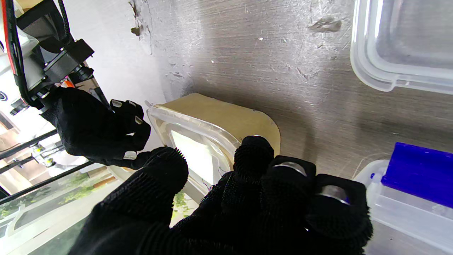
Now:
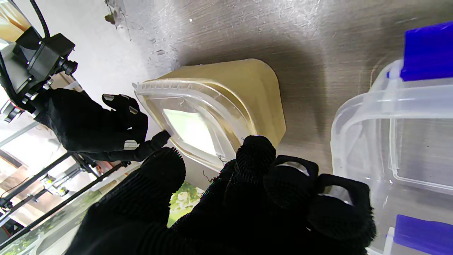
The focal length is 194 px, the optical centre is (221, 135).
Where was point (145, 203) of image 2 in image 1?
on the gripper
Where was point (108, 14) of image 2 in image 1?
[134, 27]
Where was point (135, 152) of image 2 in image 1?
[132, 161]
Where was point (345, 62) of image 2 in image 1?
[341, 145]
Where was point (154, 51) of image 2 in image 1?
[172, 71]
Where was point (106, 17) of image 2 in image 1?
[132, 29]
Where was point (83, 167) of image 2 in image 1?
hidden
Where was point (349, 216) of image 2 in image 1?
on the gripper
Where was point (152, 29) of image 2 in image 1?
[174, 54]
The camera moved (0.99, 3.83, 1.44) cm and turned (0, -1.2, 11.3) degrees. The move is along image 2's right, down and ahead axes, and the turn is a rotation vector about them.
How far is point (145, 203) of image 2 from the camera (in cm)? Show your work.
Match in image 1: it moves with the camera, so can't triangulate
Depth ≈ 8.5 cm
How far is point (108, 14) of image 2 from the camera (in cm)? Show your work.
Match in image 1: (134, 27)
Lens distortion: small
Without the rotation = (134, 27) rotated by (0, 1.2, -11.3) degrees = (120, 47)
Shift in y = 47 - 14 = 33 px
Pixels from centre = 47 - 135 = -88 px
Depth = (focal length * move down - pixels from centre * move ahead) / shift = (194 * 3.83 - (-88) * 1.44) / 33 = (743.02 - (-126.72)) / 33 = 869.74 / 33 = 26.4 cm
